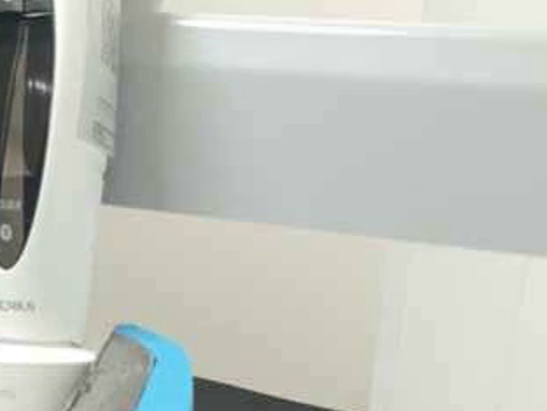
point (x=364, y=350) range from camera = 1.059 m.
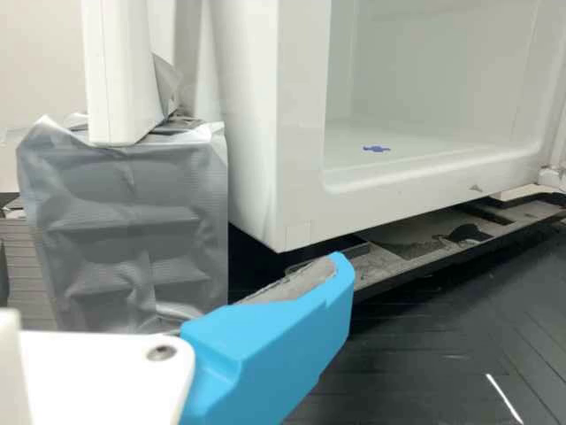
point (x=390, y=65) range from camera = 0.485 m.
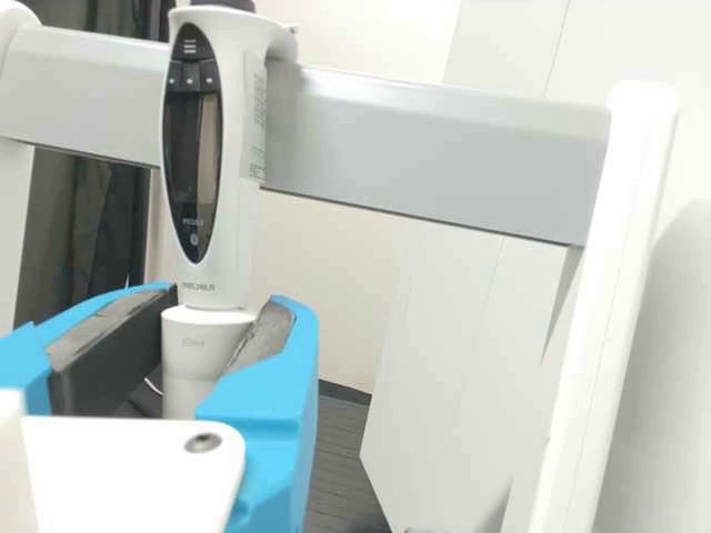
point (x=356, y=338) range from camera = 1.064 m.
